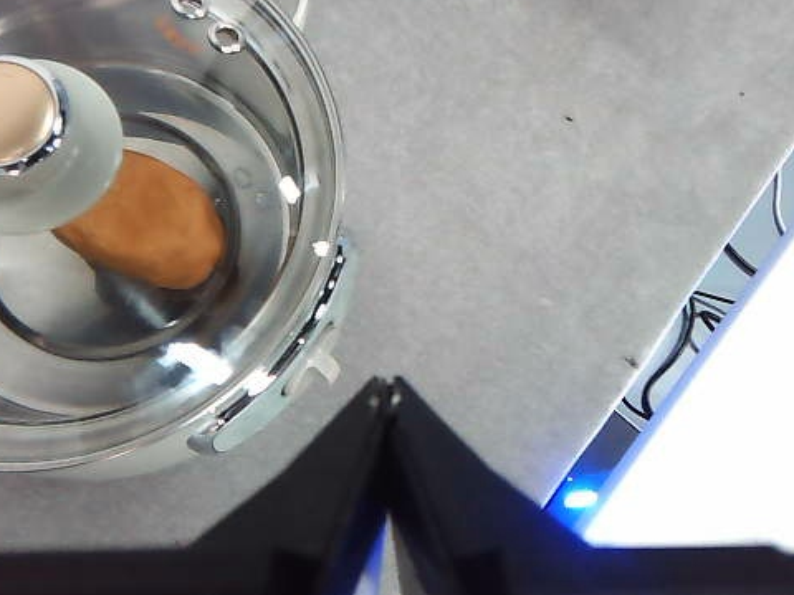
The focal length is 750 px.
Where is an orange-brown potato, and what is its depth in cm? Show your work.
Location: (151, 225)
Opposite edges: (118, 272), (189, 179)
Size in pixels = sqrt((189 - 118)^2 + (272 - 179)^2) = 117 px
Actual size ≈ 5.5 cm
Depth = focal length * actual size / size in pixels = 750 * 5.5 / 117 = 35.3 cm
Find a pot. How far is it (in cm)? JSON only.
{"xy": [278, 389], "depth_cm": 33.4}
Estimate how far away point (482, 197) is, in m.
0.485
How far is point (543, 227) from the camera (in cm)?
48.3
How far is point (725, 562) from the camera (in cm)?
5.6
